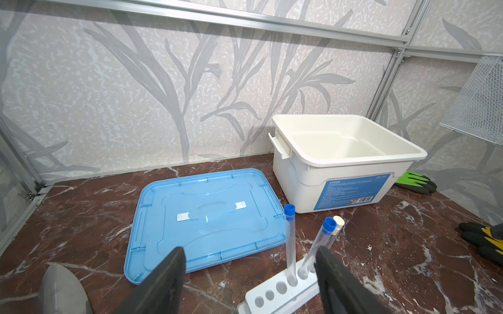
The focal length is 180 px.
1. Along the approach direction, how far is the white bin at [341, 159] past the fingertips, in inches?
9.9 inches
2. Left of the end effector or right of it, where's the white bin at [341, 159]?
Right
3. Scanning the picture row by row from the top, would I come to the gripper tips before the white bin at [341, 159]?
No
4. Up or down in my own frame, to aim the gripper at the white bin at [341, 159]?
Down
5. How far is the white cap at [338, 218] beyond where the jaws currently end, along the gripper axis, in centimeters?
12.2 centimeters
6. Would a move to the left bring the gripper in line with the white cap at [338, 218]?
No
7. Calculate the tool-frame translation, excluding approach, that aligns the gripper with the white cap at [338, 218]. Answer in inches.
Right by 4.9 inches; down by 3.8 inches
